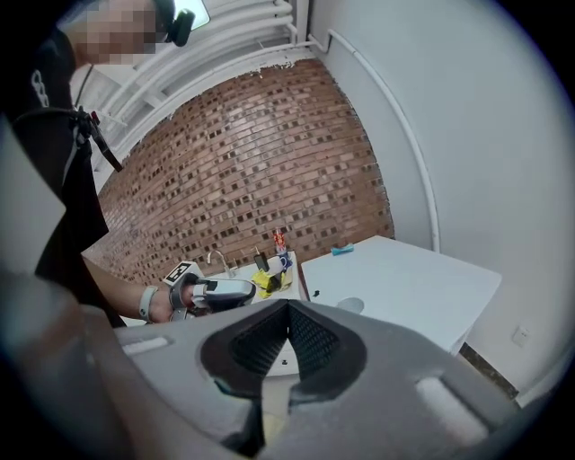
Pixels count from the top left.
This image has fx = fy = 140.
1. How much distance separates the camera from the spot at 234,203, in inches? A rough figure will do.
Approx. 38 in
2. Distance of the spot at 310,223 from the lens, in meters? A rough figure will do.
Approx. 0.97 m
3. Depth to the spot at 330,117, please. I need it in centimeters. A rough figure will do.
Approx. 86 cm
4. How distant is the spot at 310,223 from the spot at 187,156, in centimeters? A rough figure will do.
Approx. 116 cm
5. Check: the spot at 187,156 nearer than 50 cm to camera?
No
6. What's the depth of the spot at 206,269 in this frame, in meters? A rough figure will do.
Approx. 1.03 m
